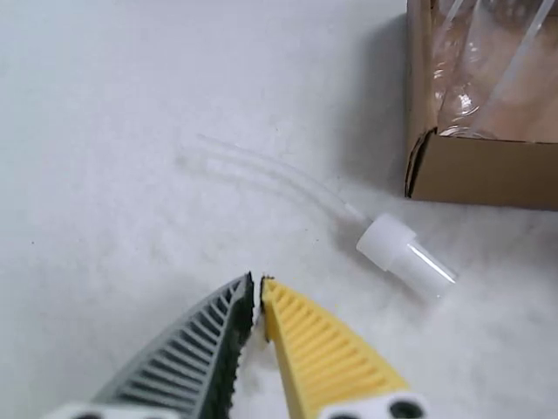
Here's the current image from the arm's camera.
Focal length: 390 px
Operator: What depth would a depth sensor at the camera report for point (92, 217)? Tell me briefly.
Robot: The distance between the lens and point (92, 217) is 212 mm.
Operator: What depth would a depth sensor at the camera report for point (82, 353)? Tell me briefly.
Robot: The distance between the lens and point (82, 353) is 178 mm.
Operator: What depth would a depth sensor at the camera report for point (513, 221)? Tell me briefly.
Robot: The distance between the lens and point (513, 221) is 185 mm.
Operator: What depth would a depth sensor at the camera report for point (256, 188)? Tell me briefly.
Robot: The distance between the lens and point (256, 188) is 209 mm.
